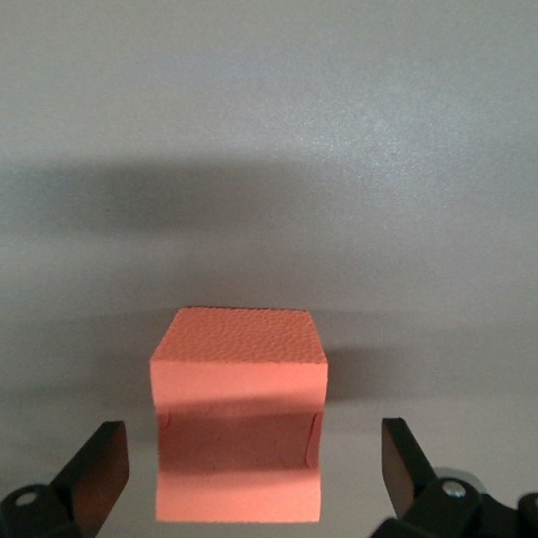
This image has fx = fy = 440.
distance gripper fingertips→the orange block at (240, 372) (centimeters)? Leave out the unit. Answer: 3.3
